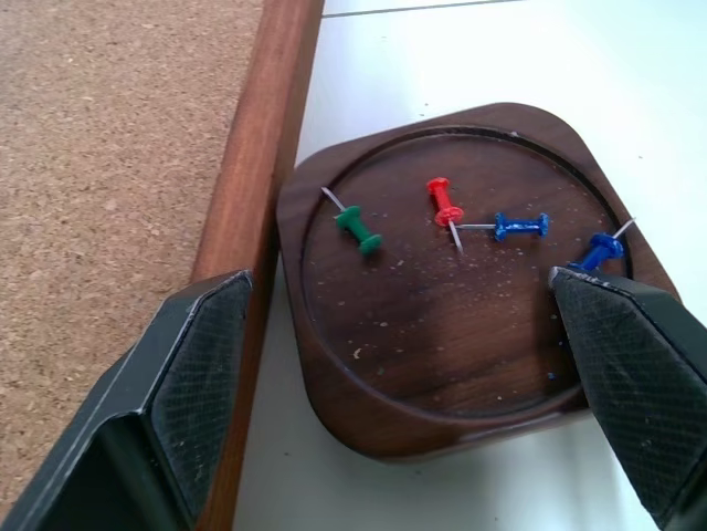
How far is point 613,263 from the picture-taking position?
110mm

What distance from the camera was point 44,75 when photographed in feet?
0.574

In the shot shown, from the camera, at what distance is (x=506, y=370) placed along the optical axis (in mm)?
100

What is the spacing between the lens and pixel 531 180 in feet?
0.411

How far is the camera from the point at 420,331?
4.22 inches

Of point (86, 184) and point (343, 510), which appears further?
point (86, 184)

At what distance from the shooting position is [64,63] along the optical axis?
0.177 m

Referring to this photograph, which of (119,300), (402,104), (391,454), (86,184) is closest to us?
(391,454)

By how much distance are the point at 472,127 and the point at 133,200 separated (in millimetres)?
108

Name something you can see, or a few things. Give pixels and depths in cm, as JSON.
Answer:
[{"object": "tray", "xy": [453, 291], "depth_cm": 11.2}]

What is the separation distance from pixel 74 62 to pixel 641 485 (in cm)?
22.6

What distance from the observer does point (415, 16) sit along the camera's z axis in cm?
18.9

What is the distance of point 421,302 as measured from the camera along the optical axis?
0.364 ft

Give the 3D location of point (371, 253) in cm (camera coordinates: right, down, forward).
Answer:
(0.7, -0.3, 11.9)

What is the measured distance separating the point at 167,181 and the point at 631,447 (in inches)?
5.39

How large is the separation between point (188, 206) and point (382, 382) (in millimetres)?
79

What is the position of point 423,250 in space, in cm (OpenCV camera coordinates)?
(2.1, -0.4, 11.8)

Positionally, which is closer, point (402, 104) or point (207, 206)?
point (207, 206)
